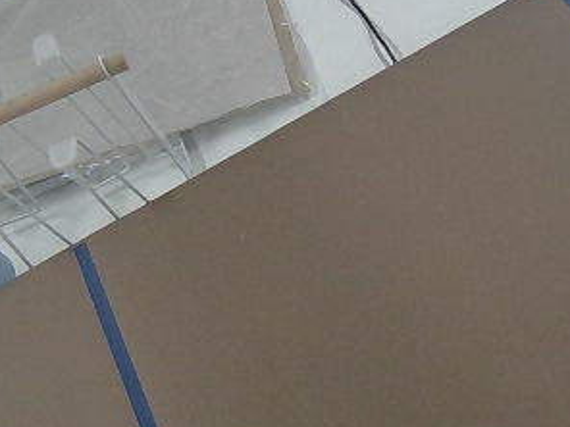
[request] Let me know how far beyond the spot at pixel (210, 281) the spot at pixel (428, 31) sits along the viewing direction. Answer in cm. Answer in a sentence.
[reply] The camera's distance to the spot at pixel (428, 31) is greater than its distance to the spot at pixel (210, 281) by 17.7 centimetres.
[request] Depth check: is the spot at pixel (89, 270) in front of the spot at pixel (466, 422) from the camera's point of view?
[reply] No
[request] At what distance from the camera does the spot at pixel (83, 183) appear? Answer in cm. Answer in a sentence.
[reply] From the viewpoint of this photo, the spot at pixel (83, 183) is 72.0 centimetres away.
